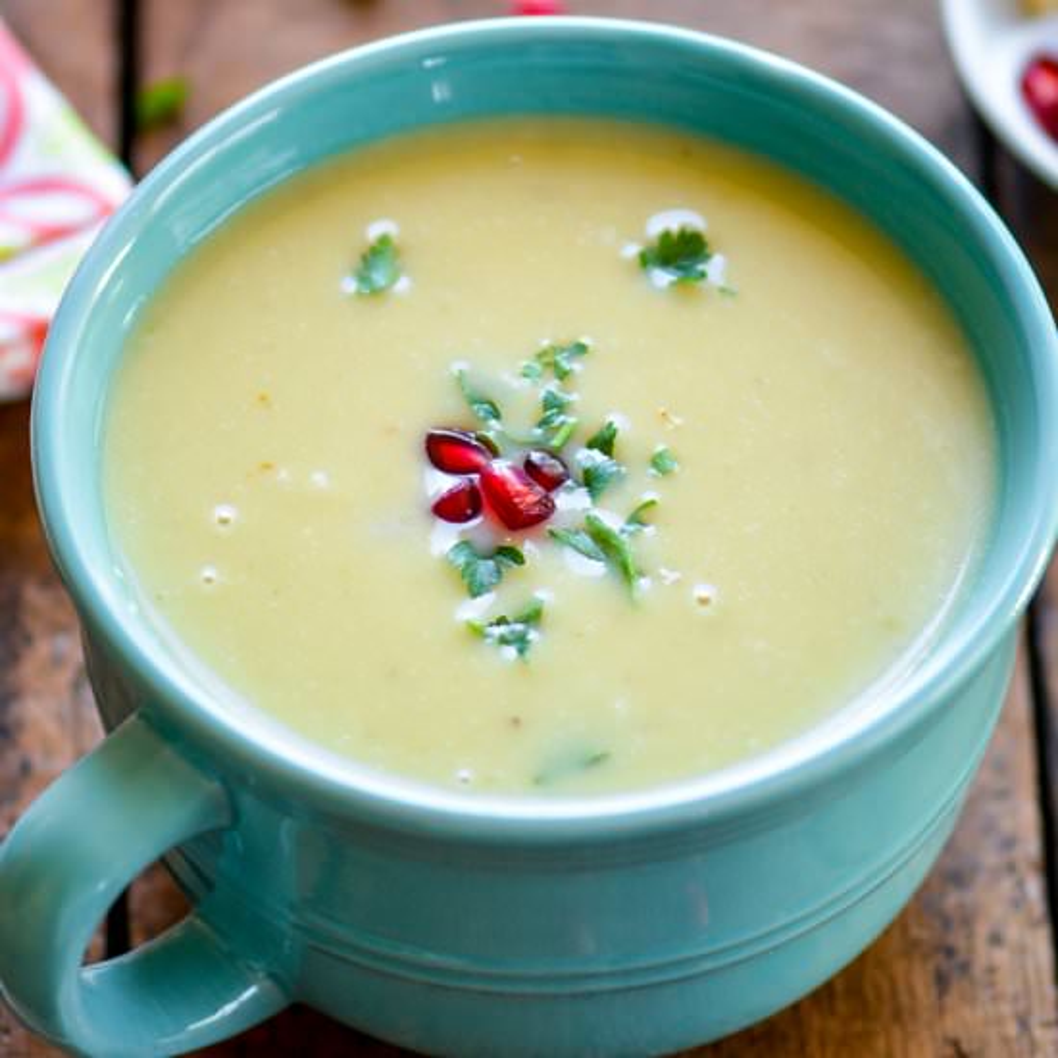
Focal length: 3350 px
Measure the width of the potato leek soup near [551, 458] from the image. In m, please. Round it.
0.11
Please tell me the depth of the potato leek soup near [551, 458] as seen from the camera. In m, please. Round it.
0.40
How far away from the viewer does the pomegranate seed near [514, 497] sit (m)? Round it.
0.39
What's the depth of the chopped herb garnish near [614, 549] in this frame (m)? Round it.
0.39
